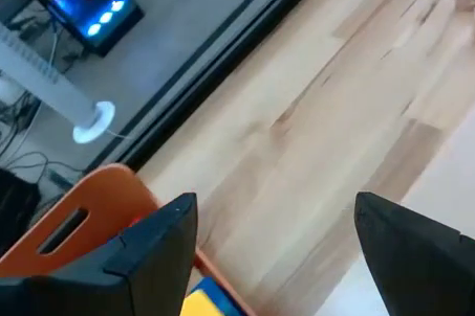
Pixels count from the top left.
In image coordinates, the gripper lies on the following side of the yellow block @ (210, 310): right.
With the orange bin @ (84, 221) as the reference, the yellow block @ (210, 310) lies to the right in the picture.
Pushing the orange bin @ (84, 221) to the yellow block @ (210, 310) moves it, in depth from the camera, closer
